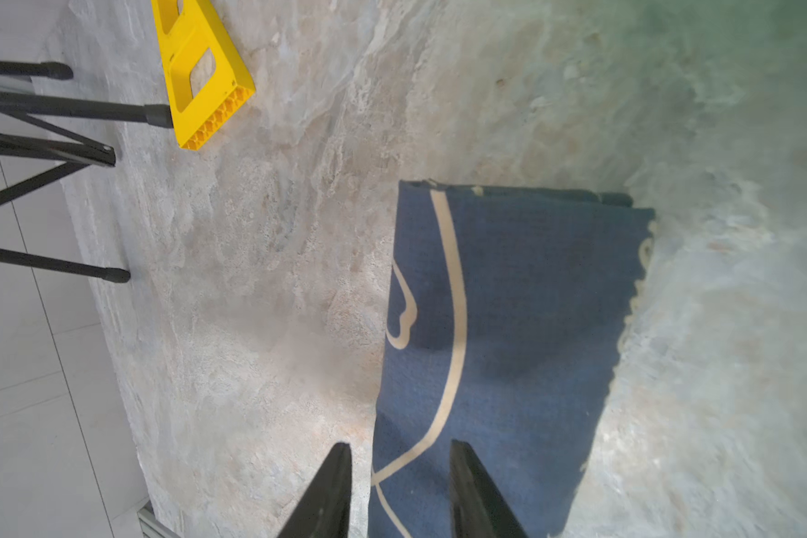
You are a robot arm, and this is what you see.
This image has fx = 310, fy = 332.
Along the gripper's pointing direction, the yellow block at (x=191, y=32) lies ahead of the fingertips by 24.0 centimeters.
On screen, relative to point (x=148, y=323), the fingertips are lower.
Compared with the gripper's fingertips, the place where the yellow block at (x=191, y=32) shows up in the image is higher.
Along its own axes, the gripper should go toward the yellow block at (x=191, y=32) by 17.3 centimeters to the left and 14.0 centimeters up.
